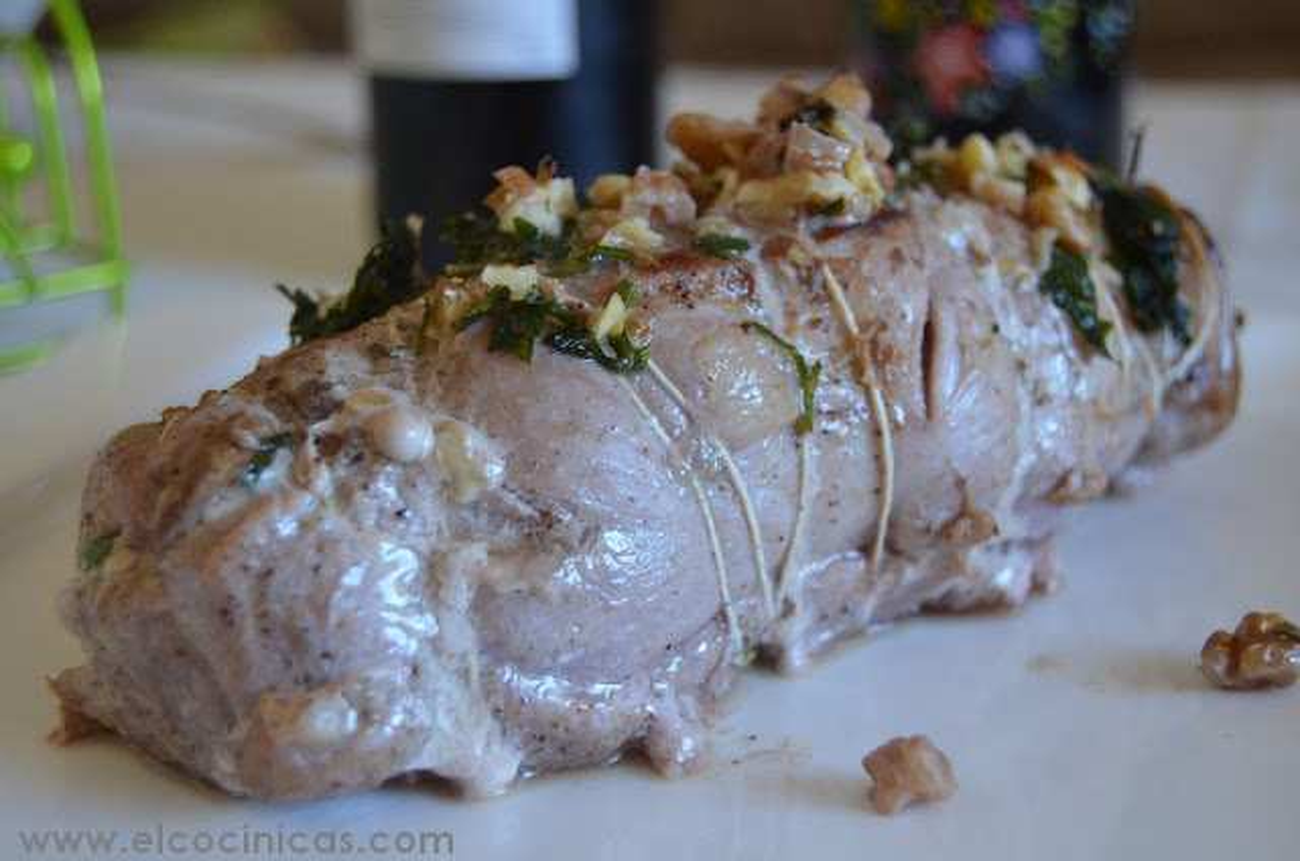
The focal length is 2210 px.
Could you tell me the width of the rolled roast meat at pixel (x=636, y=451) (mm)? Answer: about 103 mm
If I'm looking through this camera, how far away is the rolled roast meat at pixel (x=636, y=451) (mm)? Answer: about 372 mm
